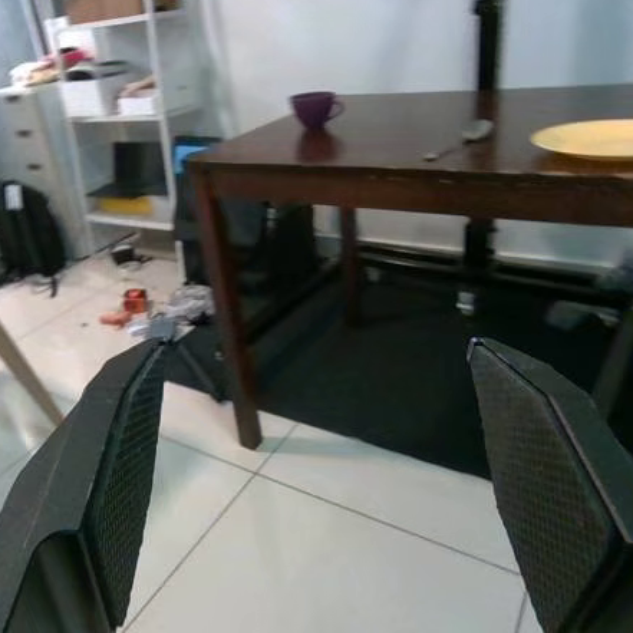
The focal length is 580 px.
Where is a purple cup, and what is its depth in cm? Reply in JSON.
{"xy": [315, 108], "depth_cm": 108.9}
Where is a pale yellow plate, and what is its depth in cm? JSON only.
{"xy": [617, 138], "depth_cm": 78.2}
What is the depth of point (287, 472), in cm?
117.2
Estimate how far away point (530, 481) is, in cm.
8.6
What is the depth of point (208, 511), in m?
1.10
